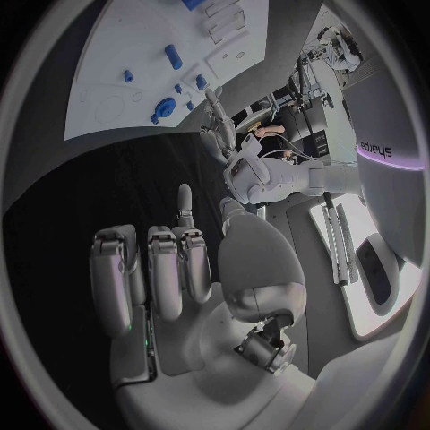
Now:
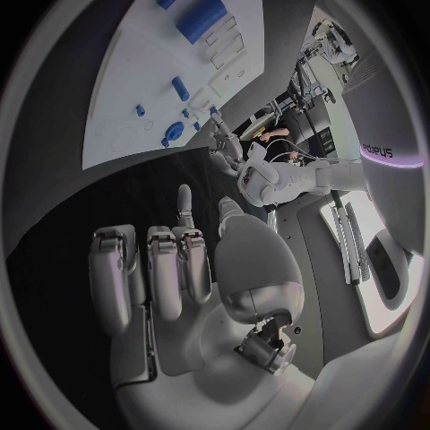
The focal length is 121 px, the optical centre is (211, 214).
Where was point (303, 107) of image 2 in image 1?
[301, 105]
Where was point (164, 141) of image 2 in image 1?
[153, 117]
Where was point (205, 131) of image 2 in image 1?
[199, 113]
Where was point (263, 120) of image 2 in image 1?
[260, 114]
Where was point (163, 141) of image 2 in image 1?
[152, 118]
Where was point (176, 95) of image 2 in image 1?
[168, 64]
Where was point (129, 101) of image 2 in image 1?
[117, 65]
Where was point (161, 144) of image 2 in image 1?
[150, 120]
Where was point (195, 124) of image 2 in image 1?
[188, 103]
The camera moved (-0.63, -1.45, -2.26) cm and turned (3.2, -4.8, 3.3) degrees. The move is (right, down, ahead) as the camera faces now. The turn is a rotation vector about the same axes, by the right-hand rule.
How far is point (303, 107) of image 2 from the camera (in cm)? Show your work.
Match in image 1: (301, 105)
Lens distortion: too large to triangulate
Estimated depth ≈ 58.0 cm
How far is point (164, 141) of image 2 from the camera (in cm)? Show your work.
Match in image 1: (153, 117)
Lens distortion: too large to triangulate
Estimated depth ≈ 29.8 cm
